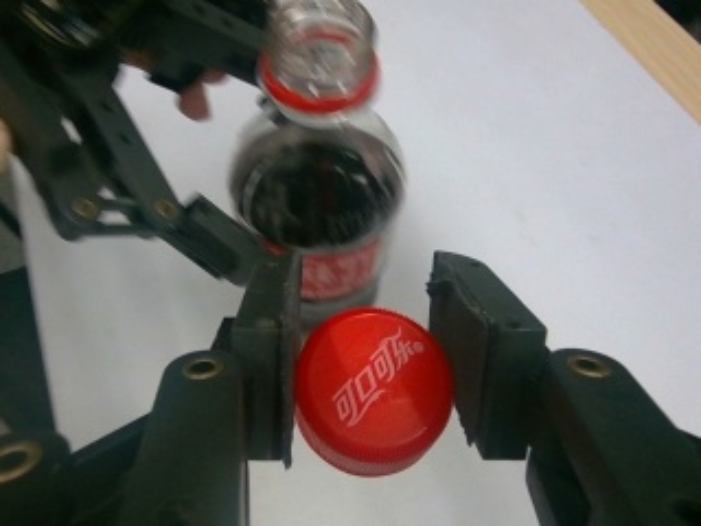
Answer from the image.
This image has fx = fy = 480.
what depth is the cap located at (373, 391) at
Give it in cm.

Roughly 8.0cm from the viewpoint.

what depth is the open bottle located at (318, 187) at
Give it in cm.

Roughly 14.5cm from the viewpoint.

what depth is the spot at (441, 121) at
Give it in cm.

Roughly 36.6cm from the viewpoint.

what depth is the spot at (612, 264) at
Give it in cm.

Roughly 32.2cm from the viewpoint.

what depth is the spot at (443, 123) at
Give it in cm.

Roughly 36.5cm from the viewpoint.

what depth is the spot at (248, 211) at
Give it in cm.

Roughly 15.3cm from the viewpoint.

